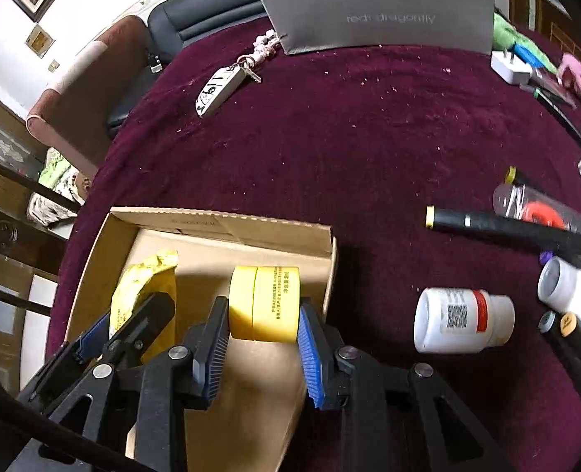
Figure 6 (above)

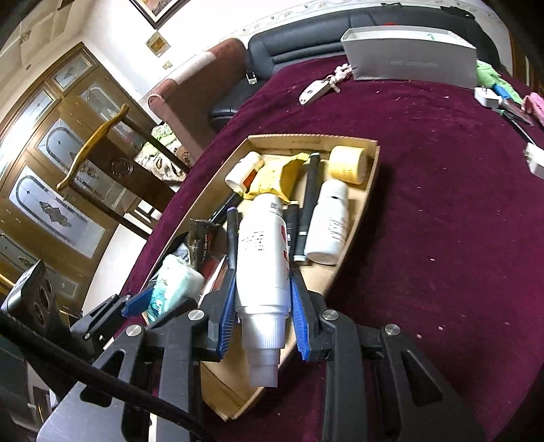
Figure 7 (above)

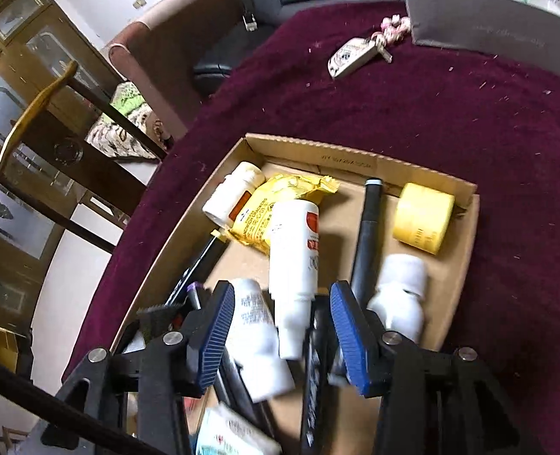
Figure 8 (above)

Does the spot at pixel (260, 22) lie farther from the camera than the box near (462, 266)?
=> yep
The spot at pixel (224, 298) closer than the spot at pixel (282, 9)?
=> yep
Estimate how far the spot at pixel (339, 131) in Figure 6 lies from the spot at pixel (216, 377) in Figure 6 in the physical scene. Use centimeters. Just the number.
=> 19.5
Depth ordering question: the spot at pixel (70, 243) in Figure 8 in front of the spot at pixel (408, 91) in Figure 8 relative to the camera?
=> nope
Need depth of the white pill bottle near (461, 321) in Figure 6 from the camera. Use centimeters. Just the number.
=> 9.6
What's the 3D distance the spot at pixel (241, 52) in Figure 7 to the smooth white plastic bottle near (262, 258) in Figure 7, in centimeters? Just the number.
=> 188.0
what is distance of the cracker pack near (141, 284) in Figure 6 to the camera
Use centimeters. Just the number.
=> 12.9
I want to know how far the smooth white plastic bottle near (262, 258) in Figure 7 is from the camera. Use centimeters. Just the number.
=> 10.8
